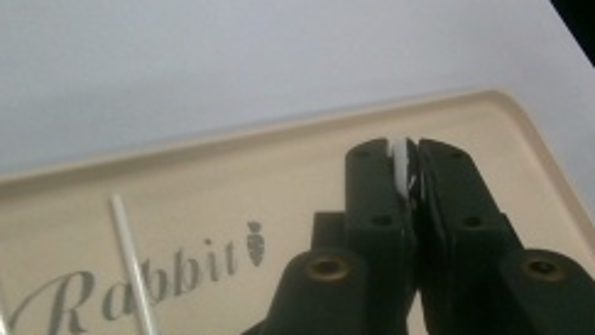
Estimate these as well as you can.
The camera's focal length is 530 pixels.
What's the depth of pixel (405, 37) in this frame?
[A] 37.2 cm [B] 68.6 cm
A
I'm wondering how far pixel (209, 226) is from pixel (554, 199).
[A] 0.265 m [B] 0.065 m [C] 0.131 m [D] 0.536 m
A
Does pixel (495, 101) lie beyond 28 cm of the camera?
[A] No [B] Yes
B
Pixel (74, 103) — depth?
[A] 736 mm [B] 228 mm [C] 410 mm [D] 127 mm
B
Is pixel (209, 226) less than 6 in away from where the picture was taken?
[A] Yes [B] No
B
